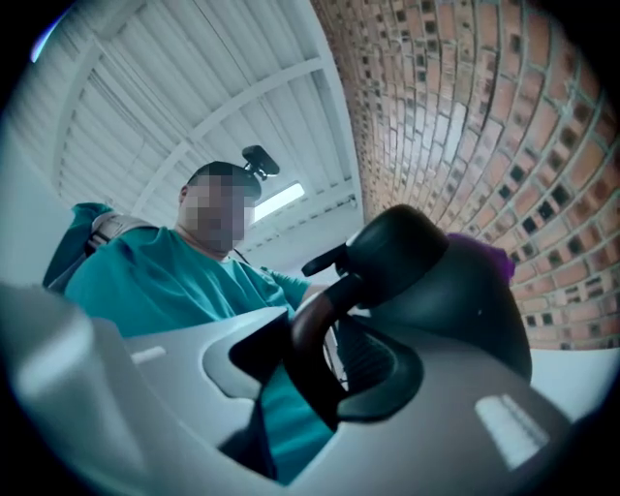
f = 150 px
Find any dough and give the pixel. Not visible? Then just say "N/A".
N/A
